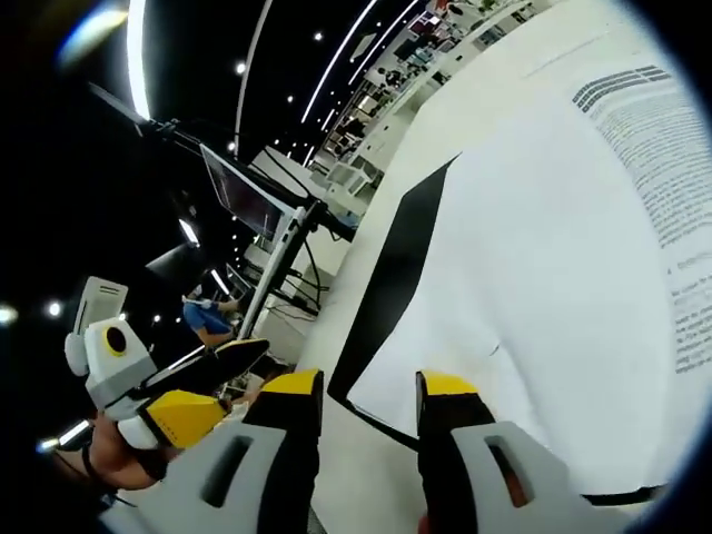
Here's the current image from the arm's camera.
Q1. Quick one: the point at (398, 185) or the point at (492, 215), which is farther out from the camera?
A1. the point at (398, 185)

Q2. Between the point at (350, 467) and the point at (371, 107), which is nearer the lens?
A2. the point at (350, 467)

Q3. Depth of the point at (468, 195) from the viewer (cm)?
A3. 20.4 centimetres

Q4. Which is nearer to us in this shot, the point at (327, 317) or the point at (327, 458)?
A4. the point at (327, 458)

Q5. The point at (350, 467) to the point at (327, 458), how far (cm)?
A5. 4.4 centimetres

